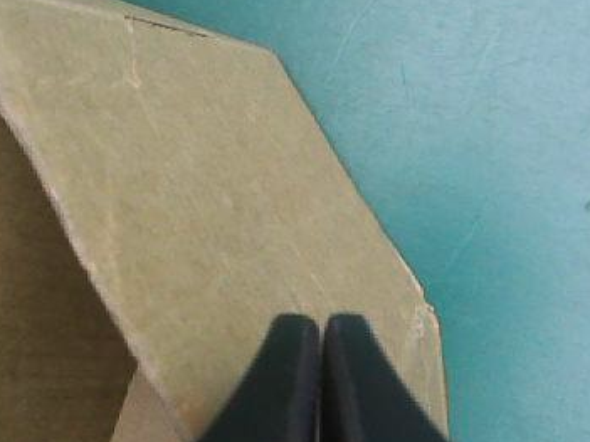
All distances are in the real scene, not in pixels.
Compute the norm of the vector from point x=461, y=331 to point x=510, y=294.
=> Close to 2.1 cm.
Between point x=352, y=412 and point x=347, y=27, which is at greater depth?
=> The farther one is point x=347, y=27.
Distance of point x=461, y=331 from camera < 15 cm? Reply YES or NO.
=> NO
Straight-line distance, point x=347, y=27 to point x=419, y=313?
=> My estimate is 10.3 cm.
